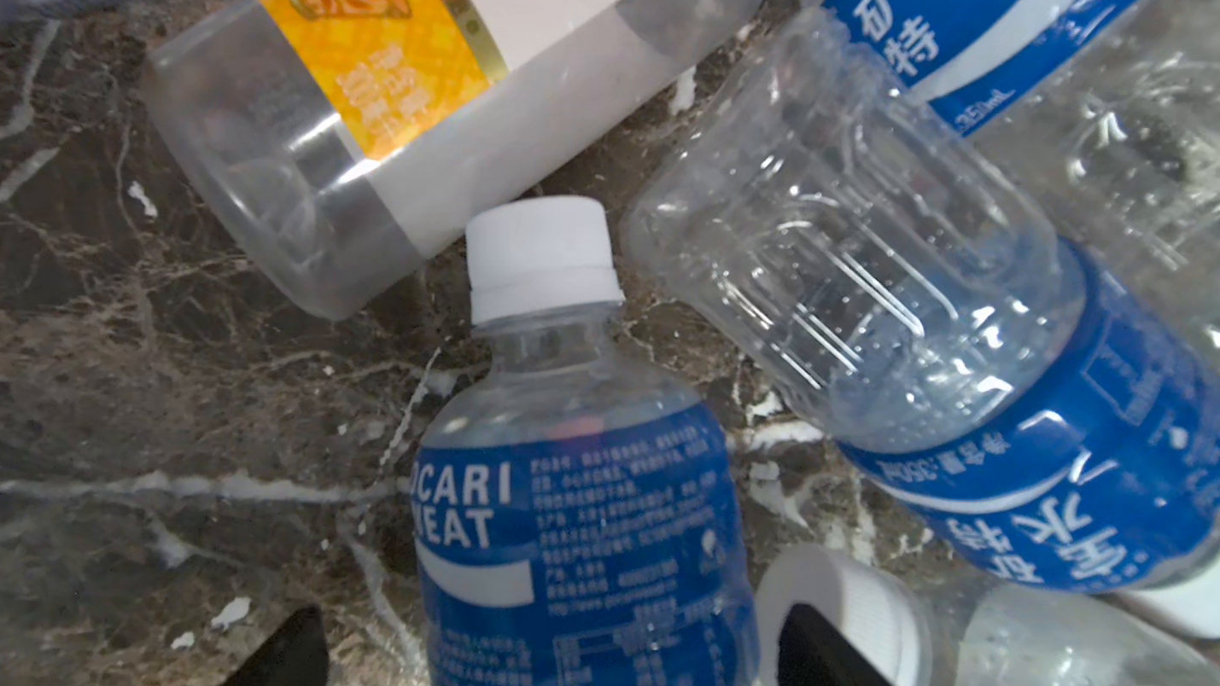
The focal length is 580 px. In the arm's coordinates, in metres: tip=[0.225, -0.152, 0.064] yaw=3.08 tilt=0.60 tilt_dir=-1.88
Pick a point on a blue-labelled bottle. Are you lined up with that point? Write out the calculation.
Blue-labelled bottle: at (586, 505)
Where the gripper would land if lowered vertically: (542, 640)
Error right in the picture ≈ 0.006 m
Error up in the picture ≈ 0.021 m
Picture right, in the arm's axes = (cos(yaw), sin(yaw)) = (cos(3.08), sin(3.08)) = (-0.998, 0.062)
Picture up, in the arm's axes = (-sin(yaw), cos(yaw)) = (-0.062, -0.998)
Move = error right × picture right + error up × picture up = 0.006 × (-0.998, 0.062) + 0.021 × (-0.062, -0.998) = (-0.007, -0.021) m
Target = tip + move = (0.225, -0.152) + (-0.007, -0.021) = (0.218, -0.173) m
Length of the move = √((-0.007)² + (-0.021)²) = 0.022 m
Lined up (within 0.02 m)? 0.022 ≥ 0.02, so no
